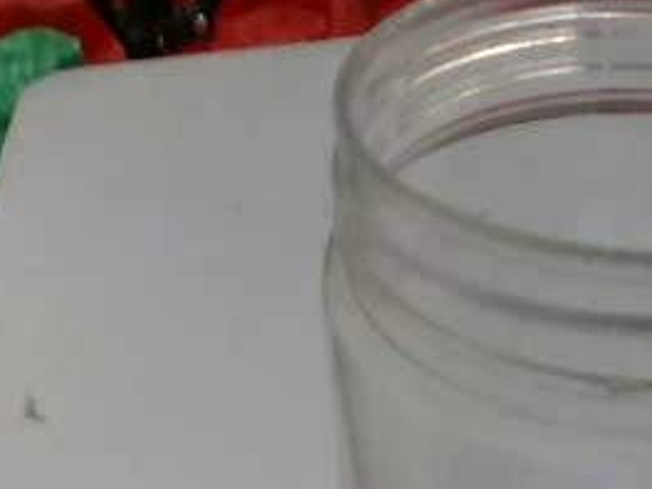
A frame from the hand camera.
Find the distance between point (216, 233) and the camera.
=> ~0.582 m
How far into the scene is point (213, 223), counting from the camera?
=> ~0.588 m
Is point (124, 332) more distant from the camera than 0.28 m? True or false?
=> true
If I'm looking through this camera, how far away is point (100, 282)?
=> ~0.556 m
What's the camera's distance to point (3, 349)?
=> ~0.521 m
What's the depth to point (277, 292)?
=> ~0.539 m
Need depth of point (201, 193) from the camera.
=> ~0.612 m
